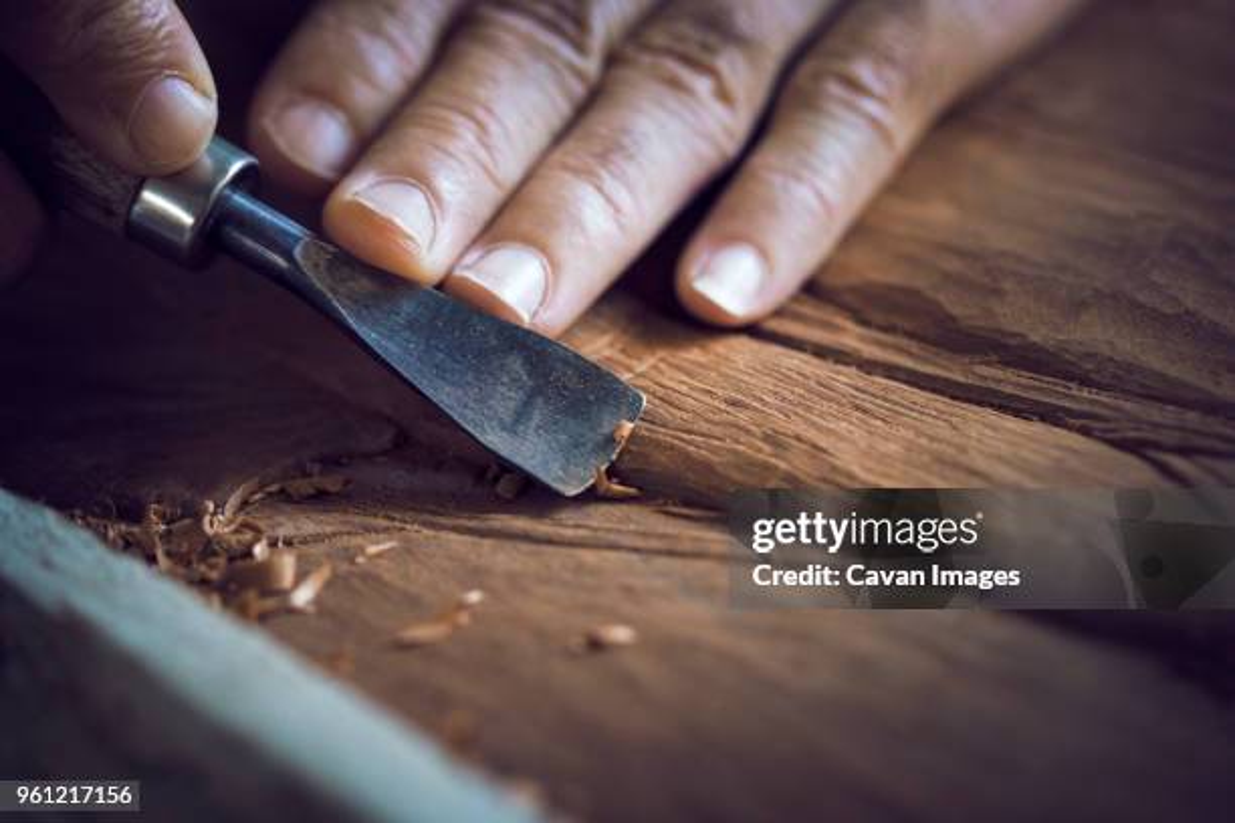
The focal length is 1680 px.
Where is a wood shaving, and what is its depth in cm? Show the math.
Position in the image: (440, 622)
Edges: (396, 644), (483, 598)
Span in pixels = sqrt((483 - 396)^2 + (644 - 598)^2) = 98 px
Real span ≈ 1.3 cm
Depth = focal length * real span / span in pixels = 1680 * 1.3 / 98 = 22.3 cm
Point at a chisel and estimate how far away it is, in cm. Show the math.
Position in the image: (370, 305)
Edges: (43, 136), (618, 444)
Span in pixels = sqrt((618 - 43)^2 + (444 - 136)^2) = 652 px
Real span ≈ 9.9 cm
Depth = focal length * real span / span in pixels = 1680 * 9.9 / 652 = 25.5 cm
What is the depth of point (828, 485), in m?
0.236
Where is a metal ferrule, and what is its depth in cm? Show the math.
Position in the image: (188, 202)
Edges: (144, 243), (245, 152)
Span in pixels = sqrt((245 - 144)^2 + (243 - 152)^2) = 136 px
Real span ≈ 2.1 cm
Depth = focal length * real span / span in pixels = 1680 * 2.1 / 136 = 25.9 cm
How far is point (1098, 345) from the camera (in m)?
0.262
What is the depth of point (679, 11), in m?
0.325
